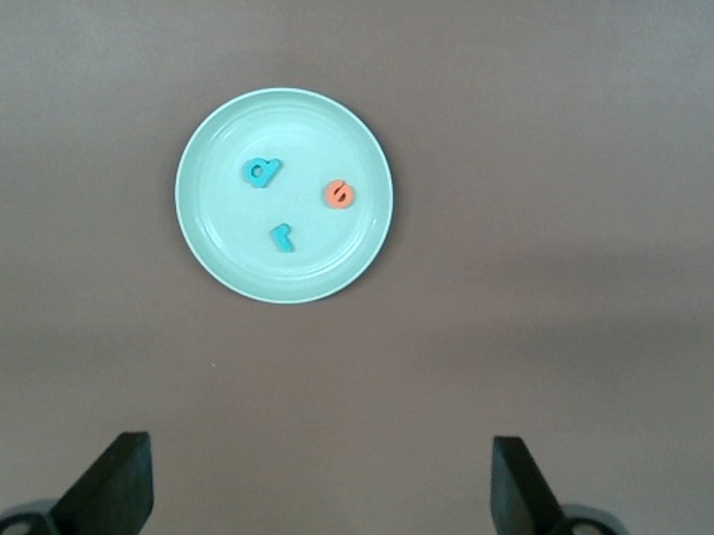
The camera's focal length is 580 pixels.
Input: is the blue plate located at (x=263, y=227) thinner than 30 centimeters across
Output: Yes
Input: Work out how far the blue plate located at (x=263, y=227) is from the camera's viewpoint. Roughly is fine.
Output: Estimated at 55 centimeters.
